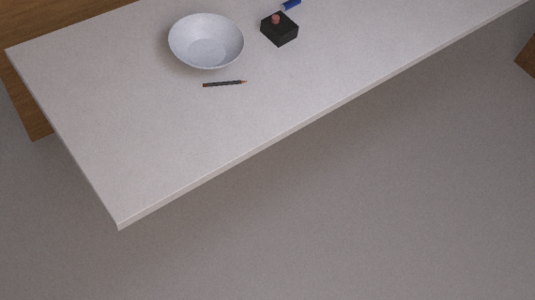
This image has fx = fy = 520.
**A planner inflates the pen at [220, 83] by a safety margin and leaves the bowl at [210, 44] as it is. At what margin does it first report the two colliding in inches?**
1

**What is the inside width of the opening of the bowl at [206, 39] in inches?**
7

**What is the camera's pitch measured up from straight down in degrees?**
33

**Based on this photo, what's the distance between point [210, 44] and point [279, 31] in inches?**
7

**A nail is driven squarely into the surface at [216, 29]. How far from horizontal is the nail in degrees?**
48

